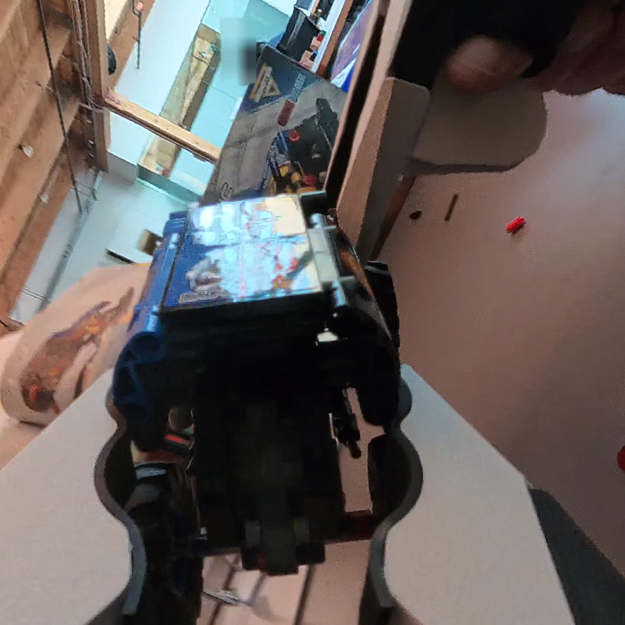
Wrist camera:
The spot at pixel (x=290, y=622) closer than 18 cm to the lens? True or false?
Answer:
false
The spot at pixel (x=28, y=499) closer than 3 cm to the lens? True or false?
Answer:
false
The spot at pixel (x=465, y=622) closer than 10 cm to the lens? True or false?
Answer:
true
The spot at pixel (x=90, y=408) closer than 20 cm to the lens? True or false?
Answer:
true
